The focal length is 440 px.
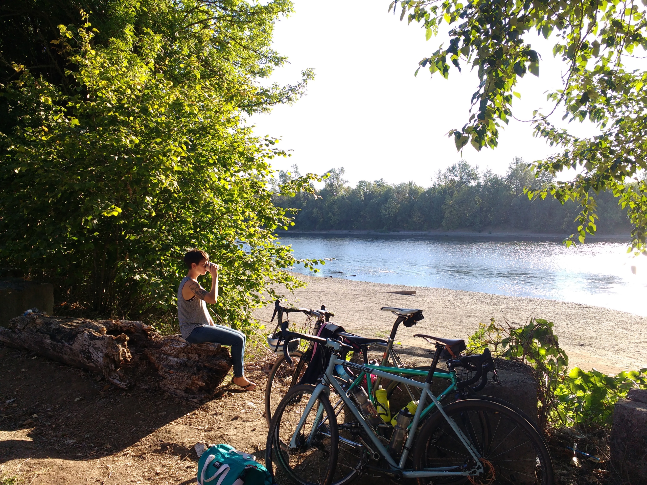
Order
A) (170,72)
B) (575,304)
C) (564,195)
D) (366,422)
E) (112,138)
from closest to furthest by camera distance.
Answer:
1. (366,422)
2. (112,138)
3. (564,195)
4. (170,72)
5. (575,304)

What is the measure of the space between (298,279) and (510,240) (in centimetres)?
7190

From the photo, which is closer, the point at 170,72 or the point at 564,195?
the point at 564,195

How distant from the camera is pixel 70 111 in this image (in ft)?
27.6

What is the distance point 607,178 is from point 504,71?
2879mm

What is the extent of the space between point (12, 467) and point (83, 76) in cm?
480

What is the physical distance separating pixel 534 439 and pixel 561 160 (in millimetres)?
5078

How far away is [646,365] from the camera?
1025cm

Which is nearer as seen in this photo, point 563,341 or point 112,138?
point 112,138

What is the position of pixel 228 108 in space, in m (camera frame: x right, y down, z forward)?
(-1.38, -1.95, 6.37)

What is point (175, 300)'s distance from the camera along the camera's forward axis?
18.3 feet

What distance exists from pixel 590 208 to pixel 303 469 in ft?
17.5

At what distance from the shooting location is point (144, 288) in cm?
542

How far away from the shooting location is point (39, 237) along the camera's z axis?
571cm

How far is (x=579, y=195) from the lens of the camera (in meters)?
5.94

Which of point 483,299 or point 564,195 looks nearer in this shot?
point 564,195

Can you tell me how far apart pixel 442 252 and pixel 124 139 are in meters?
51.0

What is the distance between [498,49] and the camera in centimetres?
344

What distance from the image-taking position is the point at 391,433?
2975 mm

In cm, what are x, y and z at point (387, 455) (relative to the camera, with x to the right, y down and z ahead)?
(41, 136, 279)

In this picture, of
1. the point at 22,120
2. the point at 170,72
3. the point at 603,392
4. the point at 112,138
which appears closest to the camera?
the point at 603,392

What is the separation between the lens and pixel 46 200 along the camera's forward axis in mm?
5555

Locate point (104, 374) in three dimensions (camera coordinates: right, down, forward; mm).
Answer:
(-2408, 1453, 4816)
